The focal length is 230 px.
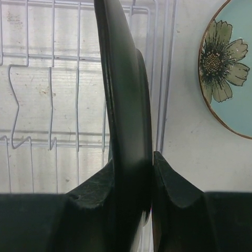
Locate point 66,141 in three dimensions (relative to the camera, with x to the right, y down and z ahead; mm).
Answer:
(-82, 22, 323)

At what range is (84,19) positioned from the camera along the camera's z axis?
28.9cm

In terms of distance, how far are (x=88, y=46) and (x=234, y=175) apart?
275 millimetres

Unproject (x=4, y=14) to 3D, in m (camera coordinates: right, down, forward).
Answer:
(-0.150, -0.137, 0.290)

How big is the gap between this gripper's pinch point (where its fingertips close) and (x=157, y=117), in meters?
0.169

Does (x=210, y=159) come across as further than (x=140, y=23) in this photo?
Yes

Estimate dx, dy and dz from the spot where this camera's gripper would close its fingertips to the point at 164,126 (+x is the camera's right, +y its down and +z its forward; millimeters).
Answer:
(46, -18, 166)

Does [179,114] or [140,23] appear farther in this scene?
[179,114]

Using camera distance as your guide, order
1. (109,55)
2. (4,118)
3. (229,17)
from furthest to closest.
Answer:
(4,118)
(229,17)
(109,55)

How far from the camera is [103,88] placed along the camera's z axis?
306 millimetres

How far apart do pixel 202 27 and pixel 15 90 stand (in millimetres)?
256

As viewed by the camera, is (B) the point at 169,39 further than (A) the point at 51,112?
No

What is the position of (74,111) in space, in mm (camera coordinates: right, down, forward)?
(-69, -20, 313)

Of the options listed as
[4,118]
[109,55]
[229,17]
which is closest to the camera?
[109,55]

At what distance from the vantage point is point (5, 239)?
0.031 meters

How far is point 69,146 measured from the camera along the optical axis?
0.324 meters

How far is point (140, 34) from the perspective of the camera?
0.290 m

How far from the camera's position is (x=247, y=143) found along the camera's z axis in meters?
0.318

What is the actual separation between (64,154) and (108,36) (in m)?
0.264

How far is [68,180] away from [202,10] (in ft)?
0.961

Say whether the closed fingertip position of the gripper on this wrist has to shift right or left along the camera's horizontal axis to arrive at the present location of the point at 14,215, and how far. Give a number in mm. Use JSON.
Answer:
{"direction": "left", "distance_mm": 23}

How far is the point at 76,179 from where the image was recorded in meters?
0.334

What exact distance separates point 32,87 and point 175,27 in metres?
0.203

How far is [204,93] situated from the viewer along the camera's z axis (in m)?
0.285

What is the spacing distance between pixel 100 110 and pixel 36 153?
10.9 cm

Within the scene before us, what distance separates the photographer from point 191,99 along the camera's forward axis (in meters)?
0.306

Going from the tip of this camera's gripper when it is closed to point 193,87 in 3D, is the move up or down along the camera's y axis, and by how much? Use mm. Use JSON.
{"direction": "up", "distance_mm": 71}
